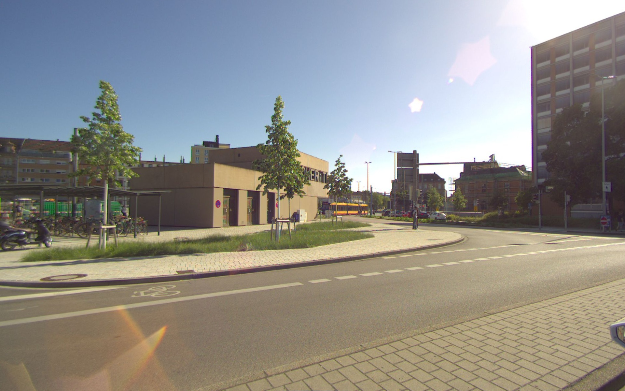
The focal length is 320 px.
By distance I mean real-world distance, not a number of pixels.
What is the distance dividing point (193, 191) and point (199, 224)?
98.3 inches

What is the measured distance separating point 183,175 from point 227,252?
53.1 ft

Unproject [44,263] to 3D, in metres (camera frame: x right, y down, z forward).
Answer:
(-7.06, 1.65, 8.36)

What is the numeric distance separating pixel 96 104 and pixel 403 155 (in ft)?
70.6

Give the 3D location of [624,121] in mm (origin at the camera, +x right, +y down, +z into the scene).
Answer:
(36534, -8617, 37832)

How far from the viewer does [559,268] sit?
761 centimetres

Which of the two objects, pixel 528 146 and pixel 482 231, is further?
pixel 528 146

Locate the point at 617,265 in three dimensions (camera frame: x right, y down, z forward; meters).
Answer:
(7.36, 1.57, 7.80)

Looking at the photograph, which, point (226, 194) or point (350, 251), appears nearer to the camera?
point (350, 251)

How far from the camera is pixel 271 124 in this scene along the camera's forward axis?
537 inches

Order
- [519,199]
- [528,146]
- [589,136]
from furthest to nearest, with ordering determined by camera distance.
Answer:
[528,146] > [519,199] > [589,136]

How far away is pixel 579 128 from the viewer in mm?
42128

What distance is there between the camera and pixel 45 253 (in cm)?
1006

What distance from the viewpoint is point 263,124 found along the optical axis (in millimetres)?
13803

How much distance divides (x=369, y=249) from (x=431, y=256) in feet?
6.25

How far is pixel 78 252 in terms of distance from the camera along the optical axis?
10130 mm

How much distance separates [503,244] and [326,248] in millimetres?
7185

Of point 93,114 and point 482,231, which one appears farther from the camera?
point 482,231

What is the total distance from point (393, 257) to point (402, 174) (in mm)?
17993

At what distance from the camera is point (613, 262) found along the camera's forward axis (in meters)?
8.27

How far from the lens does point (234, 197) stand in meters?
25.9

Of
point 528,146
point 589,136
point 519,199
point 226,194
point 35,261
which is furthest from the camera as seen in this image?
point 528,146

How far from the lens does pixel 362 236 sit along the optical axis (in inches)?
641
